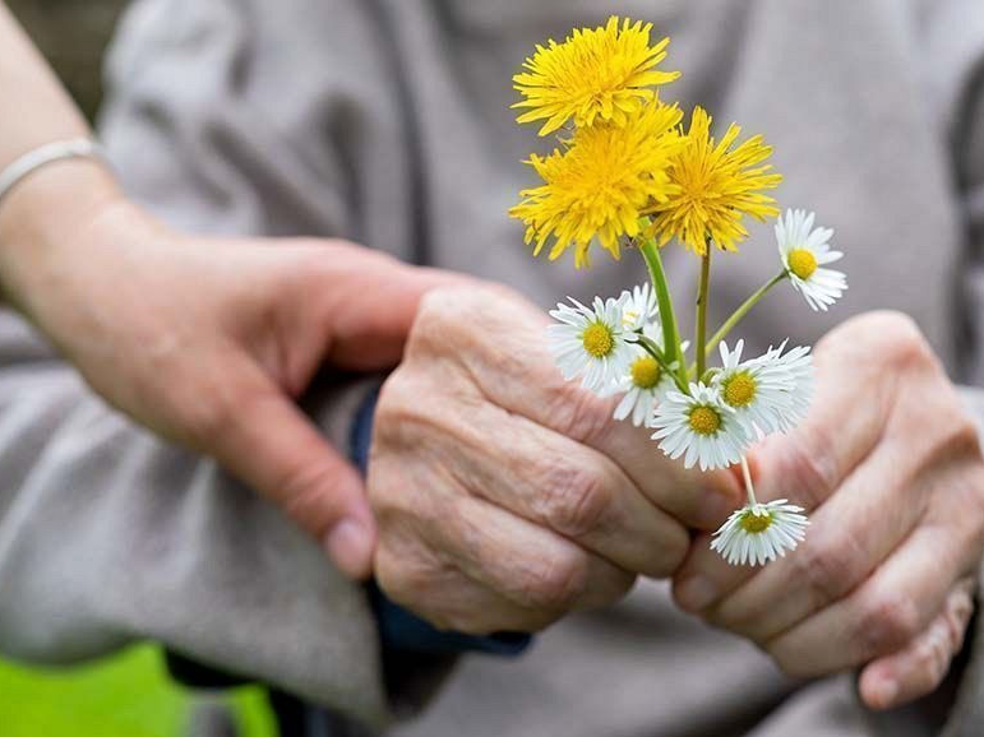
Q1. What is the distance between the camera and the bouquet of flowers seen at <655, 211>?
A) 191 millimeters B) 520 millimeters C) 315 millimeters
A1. B)

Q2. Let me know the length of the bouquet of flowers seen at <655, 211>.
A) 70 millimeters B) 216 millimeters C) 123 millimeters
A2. C)

